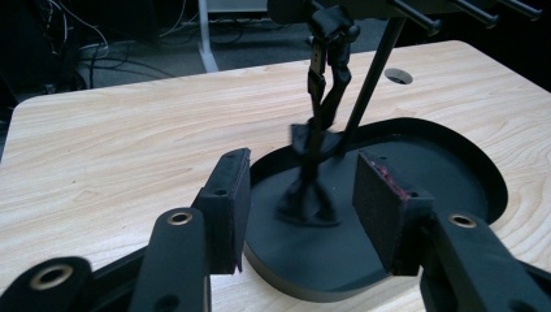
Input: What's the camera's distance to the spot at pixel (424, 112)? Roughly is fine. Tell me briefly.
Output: The spot at pixel (424, 112) has a depth from the camera of 17in.
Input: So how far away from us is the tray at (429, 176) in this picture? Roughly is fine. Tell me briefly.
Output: Looking through the camera, the tray at (429, 176) is about 13in away.
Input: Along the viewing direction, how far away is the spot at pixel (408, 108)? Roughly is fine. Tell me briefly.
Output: The distance from the camera to the spot at pixel (408, 108) is 17in.
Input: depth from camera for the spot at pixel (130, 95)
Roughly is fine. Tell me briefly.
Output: The z-distance from the camera to the spot at pixel (130, 95) is 15in.
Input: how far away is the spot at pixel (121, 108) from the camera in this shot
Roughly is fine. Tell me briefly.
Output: The range from the camera to the spot at pixel (121, 108) is 14in.
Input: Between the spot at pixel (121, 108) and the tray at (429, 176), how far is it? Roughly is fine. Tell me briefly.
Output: The tray at (429, 176) and the spot at pixel (121, 108) are 15in apart.
